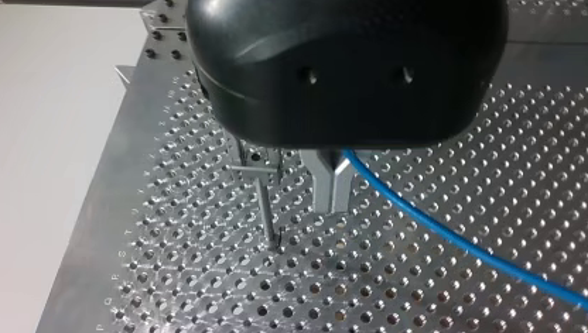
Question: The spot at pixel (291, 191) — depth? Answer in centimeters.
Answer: 38.9 cm

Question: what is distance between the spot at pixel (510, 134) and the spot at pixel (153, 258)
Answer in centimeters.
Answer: 35.0 cm

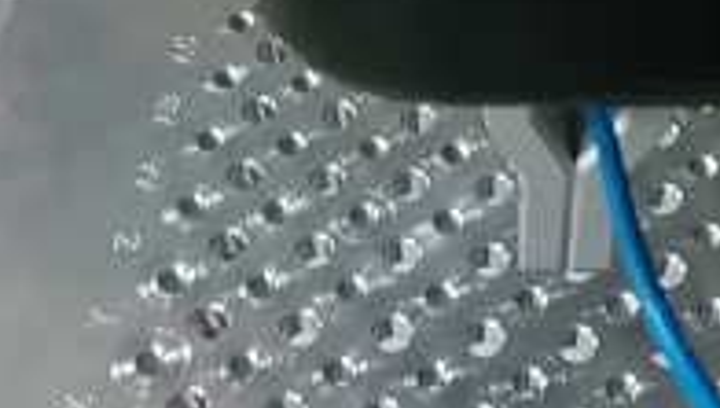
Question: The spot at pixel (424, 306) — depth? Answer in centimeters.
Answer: 24.5 cm

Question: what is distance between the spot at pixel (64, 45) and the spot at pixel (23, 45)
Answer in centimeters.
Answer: 1.0 cm

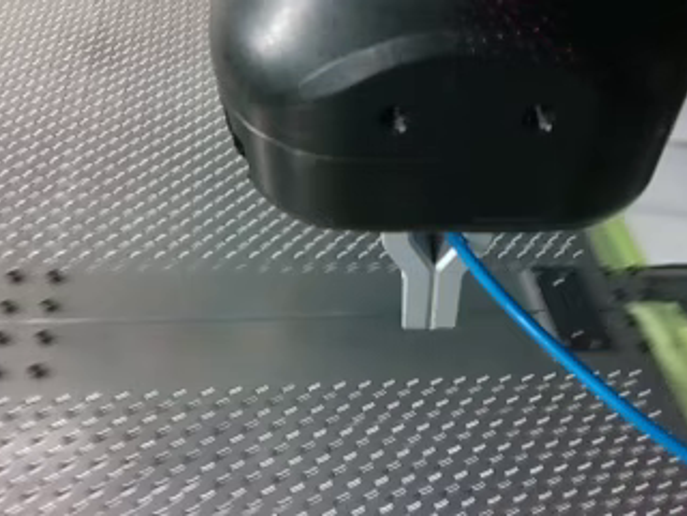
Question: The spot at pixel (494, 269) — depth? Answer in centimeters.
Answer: 61.4 cm

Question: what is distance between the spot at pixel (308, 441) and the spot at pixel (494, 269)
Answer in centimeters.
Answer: 25.2 cm

